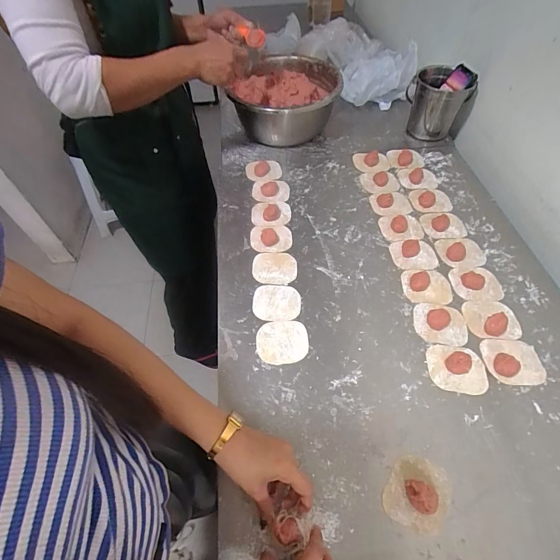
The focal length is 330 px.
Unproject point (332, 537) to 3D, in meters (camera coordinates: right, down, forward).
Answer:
(0.062, 0.307, 0.395)

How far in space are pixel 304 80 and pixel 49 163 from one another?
1.36m

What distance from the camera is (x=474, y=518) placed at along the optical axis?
0.40 meters

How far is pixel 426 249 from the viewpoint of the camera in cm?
64.7

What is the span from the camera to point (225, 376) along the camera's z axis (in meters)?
0.51

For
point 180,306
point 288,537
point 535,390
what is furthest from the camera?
point 180,306

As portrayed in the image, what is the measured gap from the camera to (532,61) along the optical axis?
0.64m

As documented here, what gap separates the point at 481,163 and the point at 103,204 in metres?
1.62

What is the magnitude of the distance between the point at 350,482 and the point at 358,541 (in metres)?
0.06

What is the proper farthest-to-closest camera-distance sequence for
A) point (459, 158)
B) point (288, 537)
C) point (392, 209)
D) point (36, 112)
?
1. point (36, 112)
2. point (459, 158)
3. point (392, 209)
4. point (288, 537)

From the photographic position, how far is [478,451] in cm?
44.4

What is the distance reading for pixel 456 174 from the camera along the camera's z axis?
29.87 inches

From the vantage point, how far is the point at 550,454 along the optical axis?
438 mm

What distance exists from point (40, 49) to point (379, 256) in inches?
26.36

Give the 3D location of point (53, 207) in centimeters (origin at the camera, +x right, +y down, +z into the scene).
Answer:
(-114.0, -36.4, 167.0)

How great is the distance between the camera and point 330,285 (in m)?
0.60

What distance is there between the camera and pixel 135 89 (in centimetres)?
60.4

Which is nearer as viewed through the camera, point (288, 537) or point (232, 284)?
point (288, 537)

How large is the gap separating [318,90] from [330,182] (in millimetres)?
288

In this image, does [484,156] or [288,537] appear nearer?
[288,537]

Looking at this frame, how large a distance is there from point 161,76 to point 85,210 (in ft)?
4.42

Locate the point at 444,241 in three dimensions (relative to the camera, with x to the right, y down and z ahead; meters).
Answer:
(0.323, -0.077, 0.654)

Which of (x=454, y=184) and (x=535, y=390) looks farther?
(x=454, y=184)
